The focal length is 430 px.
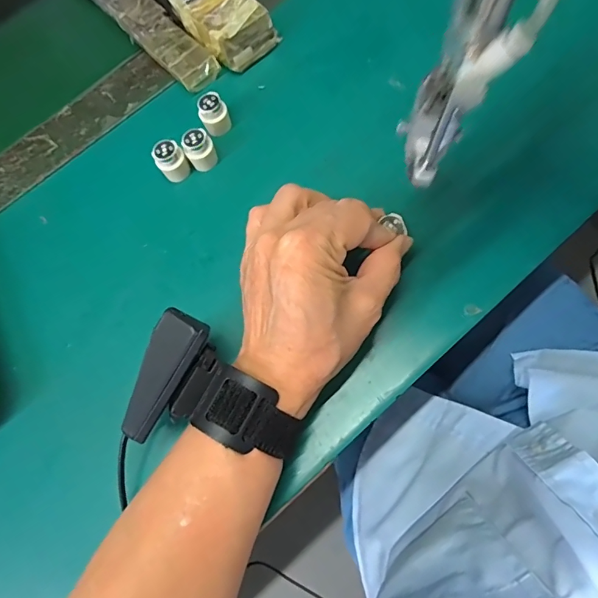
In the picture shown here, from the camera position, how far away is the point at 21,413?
0.29 metres

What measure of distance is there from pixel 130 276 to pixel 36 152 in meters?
0.15

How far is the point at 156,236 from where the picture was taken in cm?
32.1

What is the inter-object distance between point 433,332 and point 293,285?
0.359 ft

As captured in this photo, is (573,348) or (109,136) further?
(573,348)

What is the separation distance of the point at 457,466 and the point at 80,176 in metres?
0.39

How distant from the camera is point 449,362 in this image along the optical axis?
0.49 metres

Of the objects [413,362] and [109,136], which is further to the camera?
[109,136]

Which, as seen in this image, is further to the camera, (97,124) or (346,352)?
(97,124)

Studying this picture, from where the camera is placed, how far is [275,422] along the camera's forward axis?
0.704 ft

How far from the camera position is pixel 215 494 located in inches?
7.98

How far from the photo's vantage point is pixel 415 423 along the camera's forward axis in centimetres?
42.2

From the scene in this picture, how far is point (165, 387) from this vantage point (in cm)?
23.3

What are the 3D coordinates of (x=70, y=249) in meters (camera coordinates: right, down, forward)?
(-0.171, -0.037, 0.323)

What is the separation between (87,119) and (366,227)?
27.5 centimetres

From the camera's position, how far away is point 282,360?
0.22 meters

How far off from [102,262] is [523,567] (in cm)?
31.9

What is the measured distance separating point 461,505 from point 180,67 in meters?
0.39

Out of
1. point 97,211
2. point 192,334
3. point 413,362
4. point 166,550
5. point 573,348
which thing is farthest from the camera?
point 573,348

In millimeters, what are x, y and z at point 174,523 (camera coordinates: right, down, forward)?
(-57, 103, 199)

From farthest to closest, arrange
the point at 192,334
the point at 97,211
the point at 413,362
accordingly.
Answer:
the point at 97,211
the point at 413,362
the point at 192,334

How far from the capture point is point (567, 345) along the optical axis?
437mm

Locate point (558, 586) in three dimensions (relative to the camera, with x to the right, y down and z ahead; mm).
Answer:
(115, 127, 191)
